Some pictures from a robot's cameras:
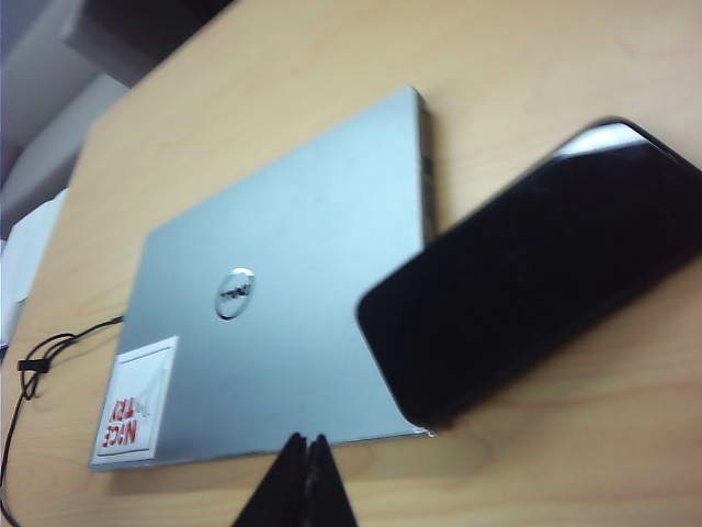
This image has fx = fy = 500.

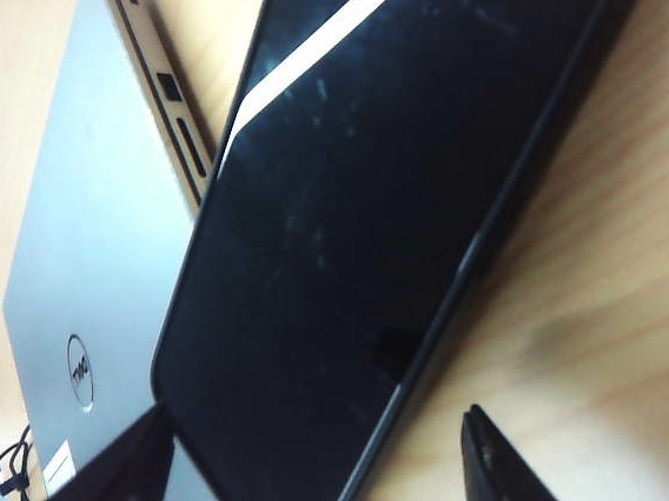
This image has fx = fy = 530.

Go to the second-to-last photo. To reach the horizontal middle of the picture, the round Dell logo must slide right.
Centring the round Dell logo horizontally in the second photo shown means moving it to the right.
